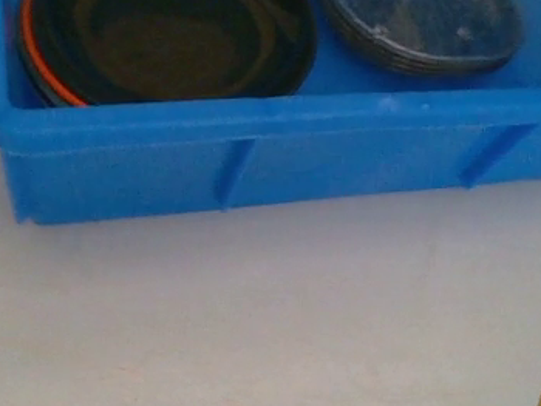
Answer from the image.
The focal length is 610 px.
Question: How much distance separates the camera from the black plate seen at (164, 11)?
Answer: 331 millimeters

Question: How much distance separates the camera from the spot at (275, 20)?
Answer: 338 millimeters

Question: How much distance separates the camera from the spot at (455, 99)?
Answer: 264 millimeters

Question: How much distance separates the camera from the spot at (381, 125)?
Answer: 255 millimeters

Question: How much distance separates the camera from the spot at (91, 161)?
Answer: 234 millimeters

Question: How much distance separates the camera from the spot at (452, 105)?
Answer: 261 millimeters

